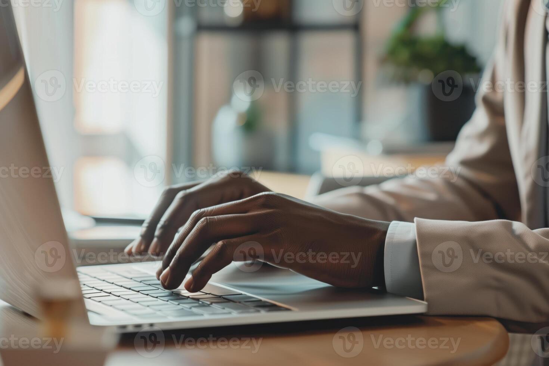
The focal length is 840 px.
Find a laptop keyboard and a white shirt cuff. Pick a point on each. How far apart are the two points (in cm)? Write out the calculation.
Laptop keyboard: pixel (165, 301), depth ≈ 61.9 cm
White shirt cuff: pixel (402, 261), depth ≈ 67.0 cm
Gap across the image ≈ 18.3 cm
Depth gap = 67.0 - 61.9 = 5.1 cm
Distance = √(gap across the image² + depth gap²) = √(18.3² + 5.1²) = 19.0 cm
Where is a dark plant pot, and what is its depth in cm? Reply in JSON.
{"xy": [445, 113], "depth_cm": 206.8}
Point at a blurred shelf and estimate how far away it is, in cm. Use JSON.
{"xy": [278, 27], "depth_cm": 323.3}
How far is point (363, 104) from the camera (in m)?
3.219
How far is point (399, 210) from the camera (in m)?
0.989
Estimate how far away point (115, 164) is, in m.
2.774
